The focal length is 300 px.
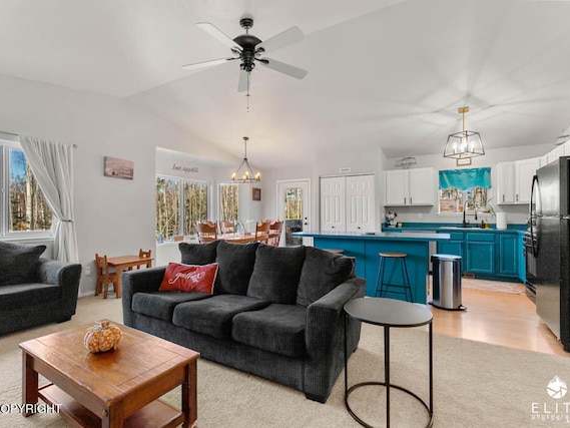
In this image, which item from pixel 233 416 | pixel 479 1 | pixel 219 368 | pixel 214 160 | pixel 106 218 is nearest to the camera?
pixel 233 416

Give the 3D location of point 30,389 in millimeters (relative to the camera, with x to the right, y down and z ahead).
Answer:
(-1524, 1049, 1750)

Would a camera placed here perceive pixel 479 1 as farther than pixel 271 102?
No

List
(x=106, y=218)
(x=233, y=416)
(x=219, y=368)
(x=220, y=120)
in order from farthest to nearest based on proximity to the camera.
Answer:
(x=220, y=120), (x=106, y=218), (x=219, y=368), (x=233, y=416)

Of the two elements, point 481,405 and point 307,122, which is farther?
point 307,122

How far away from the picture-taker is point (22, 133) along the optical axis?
3708mm

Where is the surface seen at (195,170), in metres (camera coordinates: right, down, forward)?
(-2.15, -1.03, 7.20)

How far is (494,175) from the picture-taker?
6074 mm

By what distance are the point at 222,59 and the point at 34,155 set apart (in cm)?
292

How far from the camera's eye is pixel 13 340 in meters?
2.79

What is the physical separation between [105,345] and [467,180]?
670 centimetres

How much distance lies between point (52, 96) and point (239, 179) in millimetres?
4111

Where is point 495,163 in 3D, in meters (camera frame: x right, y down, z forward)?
(4.03, -0.96, 6.07)

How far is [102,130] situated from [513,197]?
23.2 ft

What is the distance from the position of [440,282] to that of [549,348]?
1.25 m

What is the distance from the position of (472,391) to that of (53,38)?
468cm

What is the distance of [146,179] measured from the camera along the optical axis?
5.23 m

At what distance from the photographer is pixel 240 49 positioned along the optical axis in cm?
272

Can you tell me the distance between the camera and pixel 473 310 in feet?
12.9

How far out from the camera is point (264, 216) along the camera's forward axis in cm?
817

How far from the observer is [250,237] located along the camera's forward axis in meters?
5.55

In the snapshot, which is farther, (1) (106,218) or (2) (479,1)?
(1) (106,218)

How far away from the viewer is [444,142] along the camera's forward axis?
19.8ft
